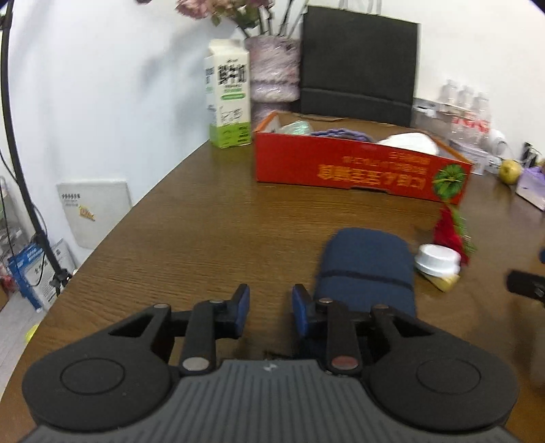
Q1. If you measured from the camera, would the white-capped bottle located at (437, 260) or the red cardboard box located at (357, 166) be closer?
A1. the white-capped bottle

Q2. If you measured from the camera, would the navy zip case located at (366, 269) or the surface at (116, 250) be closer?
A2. the navy zip case located at (366, 269)

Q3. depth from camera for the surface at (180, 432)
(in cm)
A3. 3 cm

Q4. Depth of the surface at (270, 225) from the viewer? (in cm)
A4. 26 cm

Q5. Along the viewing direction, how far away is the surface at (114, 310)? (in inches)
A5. 6 in

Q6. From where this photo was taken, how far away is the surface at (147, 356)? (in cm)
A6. 6 cm

